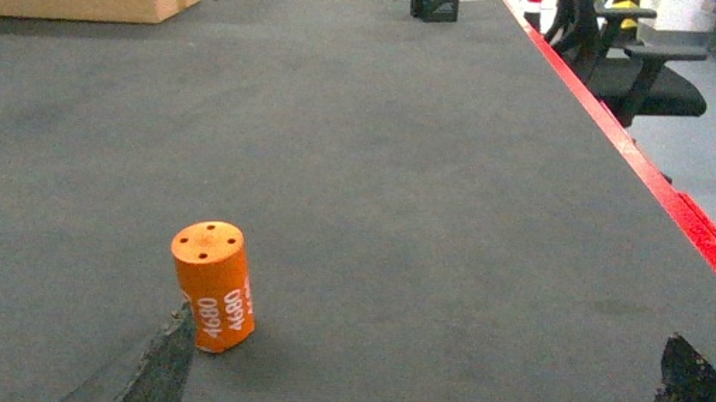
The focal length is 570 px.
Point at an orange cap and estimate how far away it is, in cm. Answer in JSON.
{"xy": [210, 256], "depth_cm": 34.8}
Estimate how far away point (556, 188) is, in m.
0.60
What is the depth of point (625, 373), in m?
0.38
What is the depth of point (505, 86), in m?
0.89
